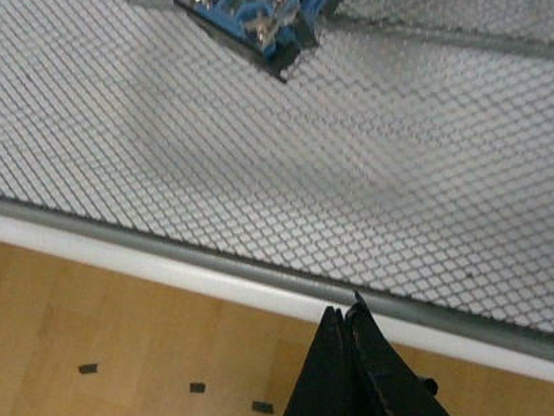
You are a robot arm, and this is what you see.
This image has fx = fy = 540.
From this vantage point, how far off is the spot at pixel <35, 371> in cm? Reply in plain English. Around 112.4 cm.
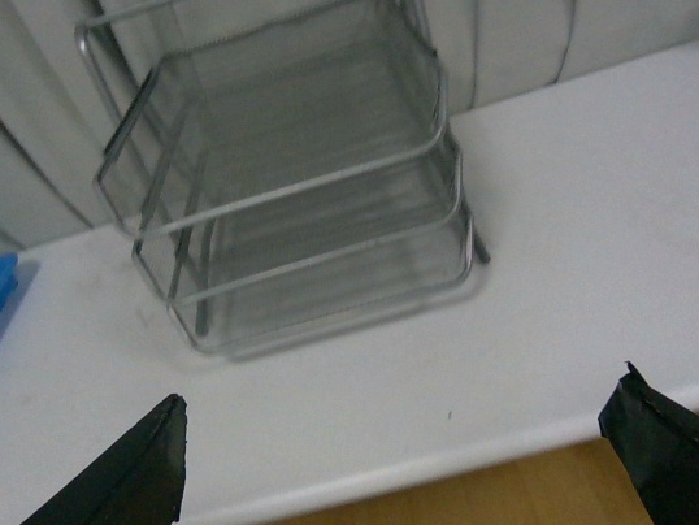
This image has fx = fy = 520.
From this vantage point, how far off is the spot at pixel <571, 31> in cm? Reply in plain English. Around 66.5 cm.
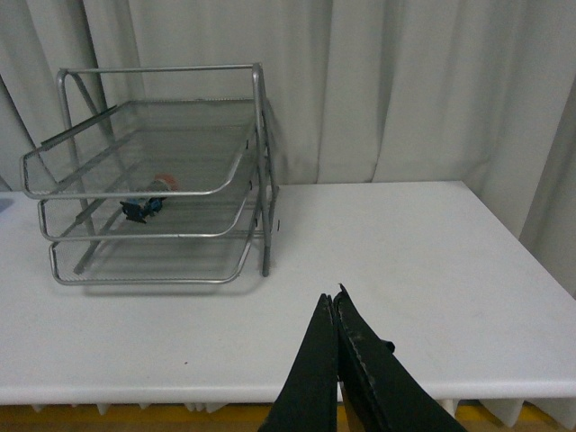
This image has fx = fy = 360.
From this vantage point, how far off is the spot at pixel <67, 109> in cm? Reply in plain English. Around 53.6 cm.
